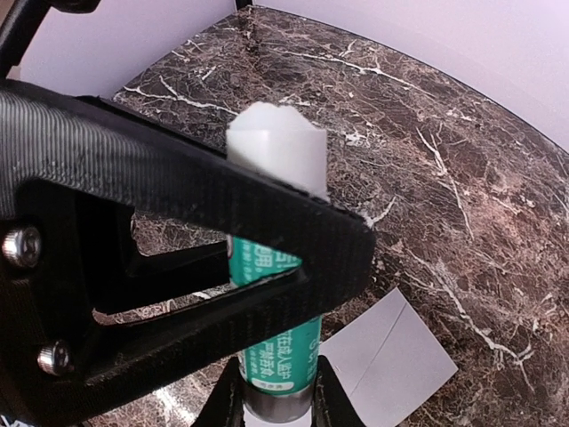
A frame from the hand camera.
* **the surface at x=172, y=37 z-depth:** 518 millimetres
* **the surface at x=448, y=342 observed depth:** 251 millimetres
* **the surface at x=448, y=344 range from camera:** 250 millimetres
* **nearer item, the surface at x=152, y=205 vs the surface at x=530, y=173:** the surface at x=152, y=205
